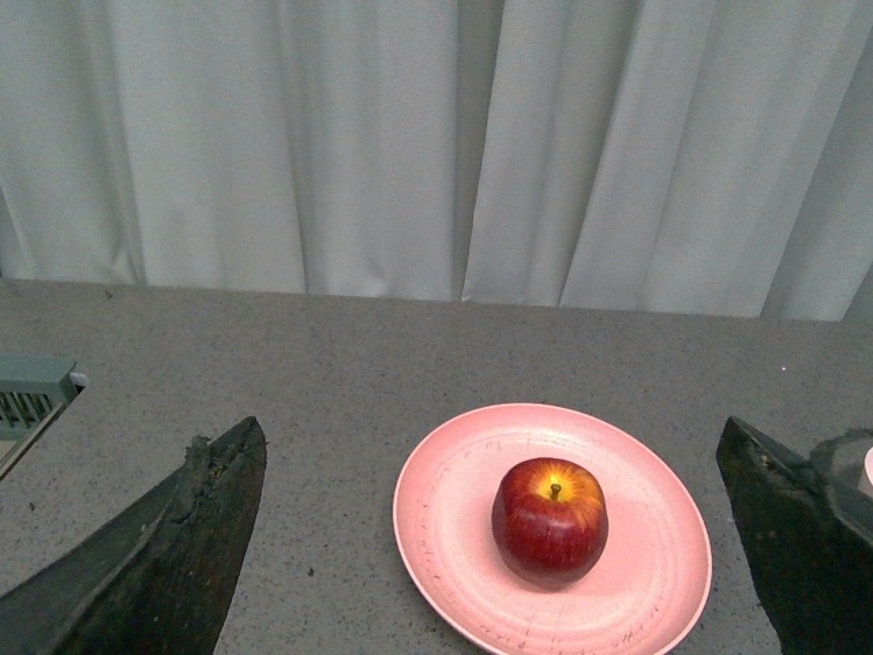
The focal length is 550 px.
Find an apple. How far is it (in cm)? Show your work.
Location: (550, 519)
Edges: (549, 457), (549, 587)
Span in the image = 587 − 457 = 130 px
Real span ≈ 8.3 cm
Depth = focal length × real span ÷ span in the image = 550 × 8.3 ÷ 130 = 35.1 cm
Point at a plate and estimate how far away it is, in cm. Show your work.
Location: (655, 573)
Edges: (394, 528), (705, 528)
Span in the image = 705 − 394 = 311 px
Real span ≈ 22.7 cm
Depth = focal length × real span ÷ span in the image = 550 × 22.7 ÷ 311 = 40.1 cm
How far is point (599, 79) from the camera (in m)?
0.57
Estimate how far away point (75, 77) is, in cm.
58.0
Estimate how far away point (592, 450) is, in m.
0.47
